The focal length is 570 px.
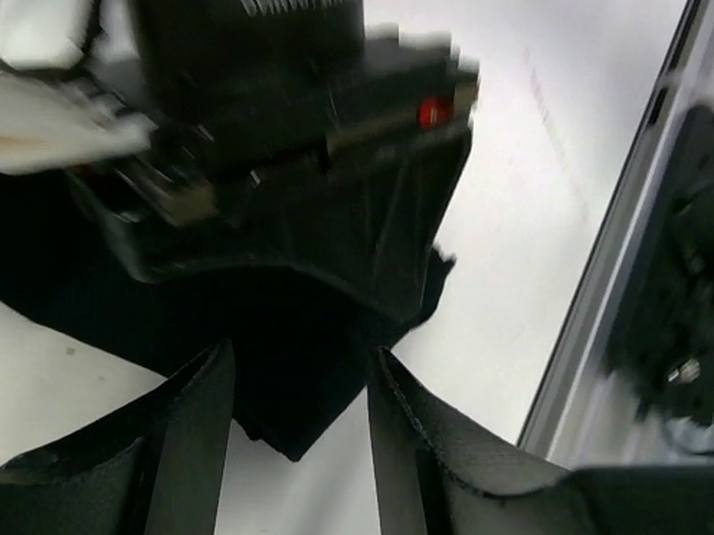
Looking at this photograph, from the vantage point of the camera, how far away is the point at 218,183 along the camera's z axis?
11.9 cm

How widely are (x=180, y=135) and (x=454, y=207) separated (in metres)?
0.183

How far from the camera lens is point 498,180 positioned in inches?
11.28

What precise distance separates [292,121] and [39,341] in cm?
12.0

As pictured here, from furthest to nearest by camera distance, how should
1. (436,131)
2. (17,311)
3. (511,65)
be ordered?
(511,65), (17,311), (436,131)

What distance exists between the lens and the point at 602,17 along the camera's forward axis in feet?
1.196

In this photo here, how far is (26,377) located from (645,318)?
0.277 metres

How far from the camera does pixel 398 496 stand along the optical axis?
9.1 centimetres

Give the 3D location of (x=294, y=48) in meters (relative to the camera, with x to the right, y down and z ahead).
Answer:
(-0.014, -0.047, 0.123)

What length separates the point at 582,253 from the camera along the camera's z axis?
0.299 m

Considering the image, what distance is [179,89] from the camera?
0.121 m

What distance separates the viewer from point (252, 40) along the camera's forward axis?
0.389ft

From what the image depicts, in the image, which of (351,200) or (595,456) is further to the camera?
(595,456)

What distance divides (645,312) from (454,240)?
0.110 metres

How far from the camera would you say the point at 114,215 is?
0.113 metres

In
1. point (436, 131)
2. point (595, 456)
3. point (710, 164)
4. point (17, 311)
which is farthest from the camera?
point (710, 164)

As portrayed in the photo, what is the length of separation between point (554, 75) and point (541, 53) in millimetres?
14

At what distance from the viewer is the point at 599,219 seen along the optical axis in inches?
12.33

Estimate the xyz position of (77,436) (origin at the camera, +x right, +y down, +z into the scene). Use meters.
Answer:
(-0.043, 0.026, 0.083)

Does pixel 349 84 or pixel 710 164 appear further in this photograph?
pixel 710 164

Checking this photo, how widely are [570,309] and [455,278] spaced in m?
0.070

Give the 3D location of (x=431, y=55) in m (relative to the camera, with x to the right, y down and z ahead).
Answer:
(0.018, -0.051, 0.138)

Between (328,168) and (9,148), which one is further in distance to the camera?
(328,168)
